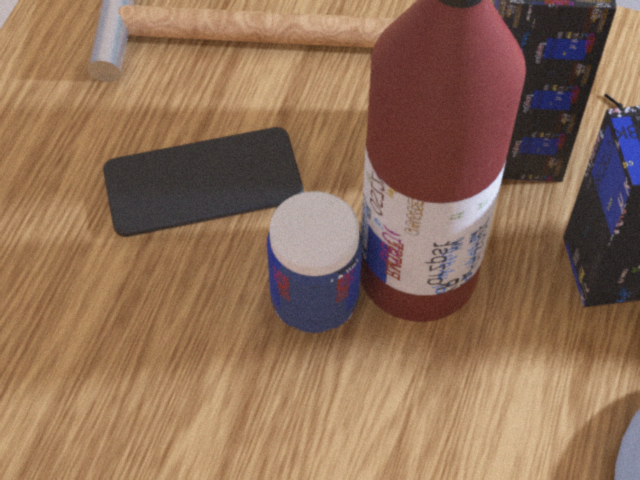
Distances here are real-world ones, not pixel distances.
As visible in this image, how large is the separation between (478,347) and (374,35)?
280 mm

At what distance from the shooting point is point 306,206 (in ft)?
2.590

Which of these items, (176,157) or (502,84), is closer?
(502,84)

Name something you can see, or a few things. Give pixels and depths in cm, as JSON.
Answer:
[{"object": "phone", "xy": [201, 181], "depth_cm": 90.5}, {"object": "box", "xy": [553, 79], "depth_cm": 81.2}]

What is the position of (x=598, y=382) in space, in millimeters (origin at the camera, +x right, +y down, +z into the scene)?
(194, 99, 828)

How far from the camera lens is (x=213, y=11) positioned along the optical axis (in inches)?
38.31

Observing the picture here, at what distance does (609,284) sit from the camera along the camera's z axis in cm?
83.2

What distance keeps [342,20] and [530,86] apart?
0.208 metres

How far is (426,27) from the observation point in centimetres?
63.3

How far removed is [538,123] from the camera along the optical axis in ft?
2.803

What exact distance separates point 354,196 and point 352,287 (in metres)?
0.117

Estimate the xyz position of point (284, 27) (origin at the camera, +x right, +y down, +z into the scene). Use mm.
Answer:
(-29, -173, 967)

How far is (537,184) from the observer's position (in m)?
0.915

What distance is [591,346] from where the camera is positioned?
33.17 inches

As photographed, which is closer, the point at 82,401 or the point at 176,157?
the point at 82,401

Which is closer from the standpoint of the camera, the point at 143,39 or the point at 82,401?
the point at 82,401

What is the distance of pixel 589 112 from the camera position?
0.951 meters

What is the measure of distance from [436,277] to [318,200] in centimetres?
9.5
